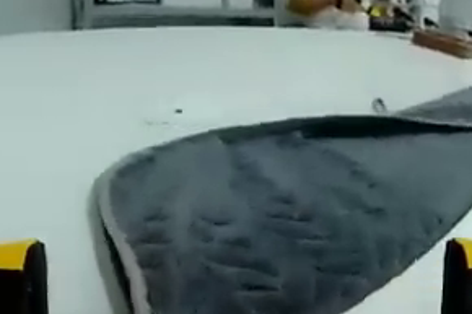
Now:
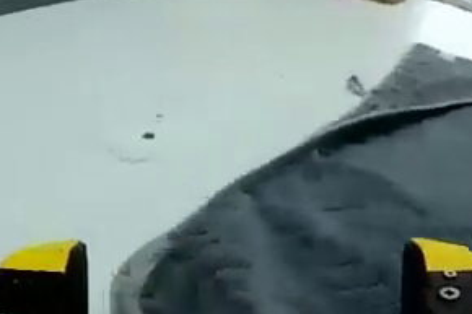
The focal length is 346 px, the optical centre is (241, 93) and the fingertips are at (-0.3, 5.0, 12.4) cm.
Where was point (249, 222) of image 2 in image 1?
[222, 155]
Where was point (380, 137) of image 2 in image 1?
[370, 138]
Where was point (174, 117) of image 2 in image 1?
[205, 103]
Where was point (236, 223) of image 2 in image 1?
[211, 153]
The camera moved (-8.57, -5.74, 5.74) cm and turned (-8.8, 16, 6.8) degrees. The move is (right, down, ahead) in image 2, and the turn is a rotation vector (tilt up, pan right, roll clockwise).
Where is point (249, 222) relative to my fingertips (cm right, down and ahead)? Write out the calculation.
Same point in image 1: (222, 155)
Lens distortion: small
Without the rotation = (222, 155) rotated by (8.8, -16, -6.8) degrees = (127, 111)
Disparity in x = 127 - 249 = -122 px
Pixels from centre = 127 - 241 = -114 px
Depth = (focal length * move right - pixels from centre * move ahead) / disparity = (346 * (-8.57) - (-114) * 5.74) / (-122) = (-2965.22 - (-654.36)) / (-122) = -2310.86 / (-122) = 18.9 cm
Right of the camera ~ 0.5 cm
Down from the camera ~ 7.4 cm
From the fingertips = (right, down, depth) - fingertips = (0.5, 7.4, 18.9) - (-0.3, 5.0, 12.4) = (0.8, 2.4, 6.5) cm
Between the fingers? no
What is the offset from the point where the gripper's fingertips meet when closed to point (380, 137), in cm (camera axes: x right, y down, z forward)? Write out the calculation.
Same point in image 1: (370, 138)
Lens distortion: small
Without the rotation = (370, 138) rotated by (8.8, -16, -6.8) degrees = (269, 74)
Disparity in x = 269 - 380 = -111 px
Pixels from centre = 269 - 241 = 28 px
Depth = (focal length * move right - pixels from centre * move ahead) / disparity = (346 * (-8.57) - 28 * 5.74) / (-111) = (-2965.22 - 160.72) / (-111) = -3125.94 / (-111) = 28.2 cm
Right of the camera ~ 12.1 cm
Down from the camera ~ 3.8 cm
From the fingertips = (right, down, depth) - fingertips = (12.1, 3.8, 28.2) - (-0.3, 5.0, 12.4) = (12.4, -1.2, 15.8) cm
Between the fingers? no
